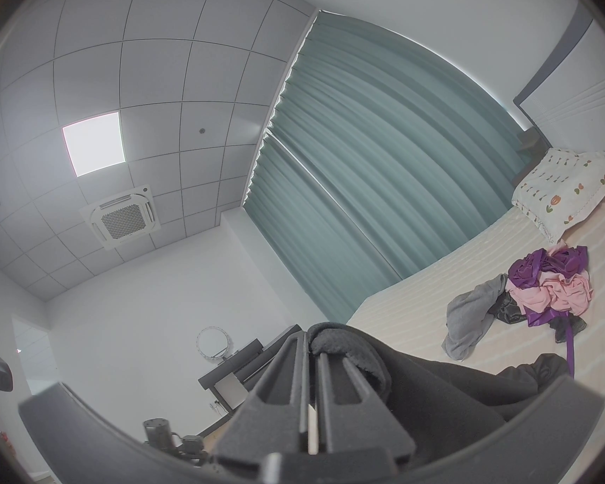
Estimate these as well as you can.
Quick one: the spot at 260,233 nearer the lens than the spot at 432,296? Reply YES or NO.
NO
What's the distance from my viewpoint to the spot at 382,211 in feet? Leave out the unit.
6
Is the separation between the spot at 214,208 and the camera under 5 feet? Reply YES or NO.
NO
